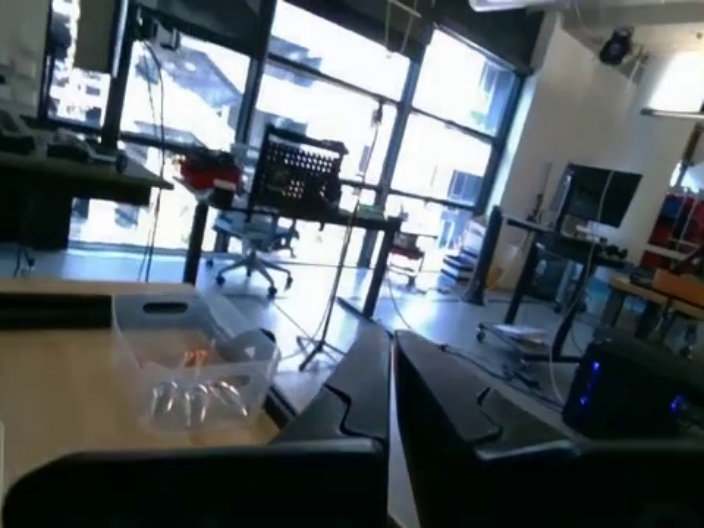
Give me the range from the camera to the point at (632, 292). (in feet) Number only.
8.8
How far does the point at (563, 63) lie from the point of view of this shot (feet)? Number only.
15.6
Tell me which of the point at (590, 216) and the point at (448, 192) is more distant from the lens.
point at (448, 192)
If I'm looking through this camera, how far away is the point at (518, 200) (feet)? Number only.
16.7
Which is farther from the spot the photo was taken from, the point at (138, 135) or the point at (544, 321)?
point at (544, 321)
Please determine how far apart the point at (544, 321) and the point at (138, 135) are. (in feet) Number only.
11.7
